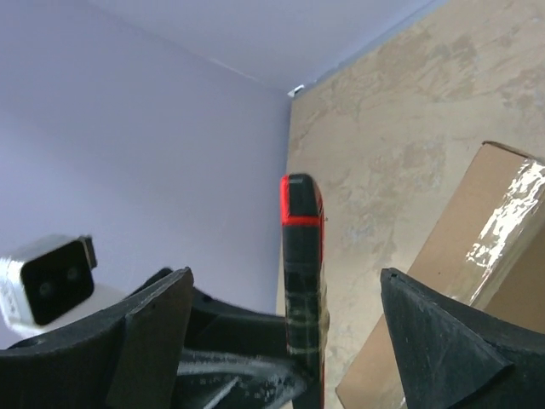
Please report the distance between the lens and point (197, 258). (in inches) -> Around 28.5 in.
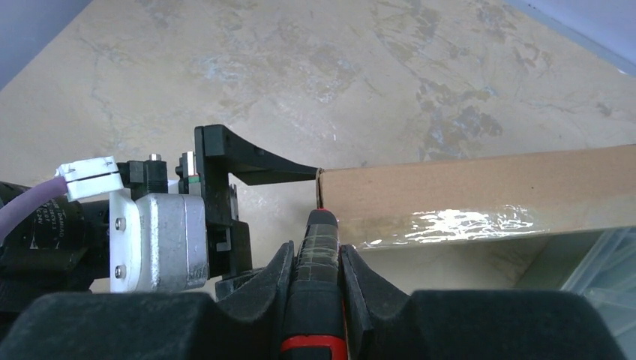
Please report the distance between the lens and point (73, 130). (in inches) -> Around 17.4 in.
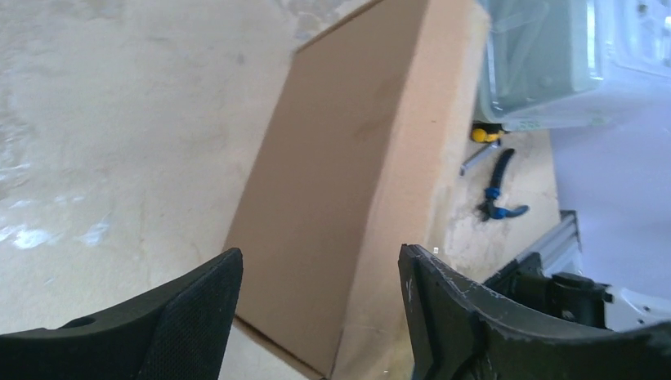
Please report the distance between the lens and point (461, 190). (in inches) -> Around 20.9 in.
